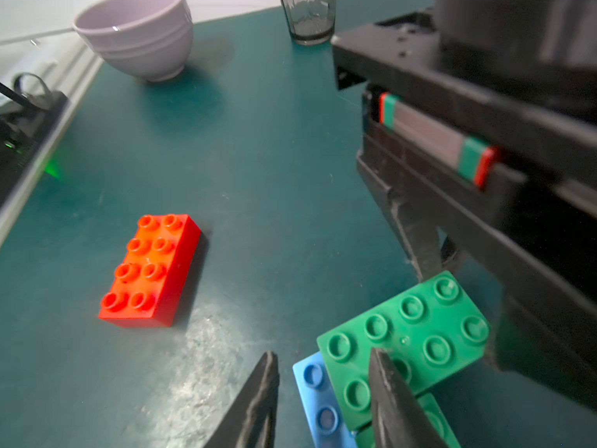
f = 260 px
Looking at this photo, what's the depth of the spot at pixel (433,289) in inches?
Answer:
4.4
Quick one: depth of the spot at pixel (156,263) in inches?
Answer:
6.3
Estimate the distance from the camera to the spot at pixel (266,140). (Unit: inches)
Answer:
9.4
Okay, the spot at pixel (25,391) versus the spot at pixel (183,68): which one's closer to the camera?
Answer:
spot at pixel (25,391)
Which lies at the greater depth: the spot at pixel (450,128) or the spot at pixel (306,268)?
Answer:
spot at pixel (306,268)
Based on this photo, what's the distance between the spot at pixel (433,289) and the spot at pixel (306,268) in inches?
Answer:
3.0
